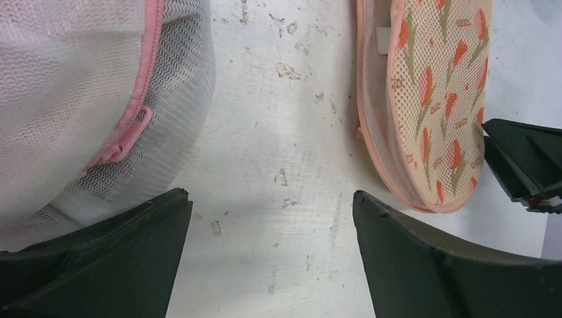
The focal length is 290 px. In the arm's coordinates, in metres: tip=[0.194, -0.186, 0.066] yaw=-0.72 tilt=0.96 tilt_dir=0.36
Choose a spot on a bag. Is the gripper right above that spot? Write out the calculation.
Bag: at (422, 56)
Where the gripper would land: (227, 182)
Offset right in the picture ≈ 0.128 m
Offset up in the picture ≈ 0.090 m
Picture right, in the arm's axes = (cos(yaw), sin(yaw)) = (cos(-0.72), sin(-0.72)) = (0.752, -0.659)
Picture up, in the arm's axes = (-sin(yaw), cos(yaw)) = (0.659, 0.752)
Move = offset right × picture right + offset up × picture up = 0.128 × (0.752, -0.659) + 0.090 × (0.659, 0.752) = (0.156, -0.017) m
Target = tip + move = (0.194, -0.186) + (0.156, -0.017) = (0.350, -0.203) m
Length of the move = √(0.156² + (-0.017)²) = 0.157 m
Lined up (within 0.02 m)? 0.157 ≥ 0.02, so no
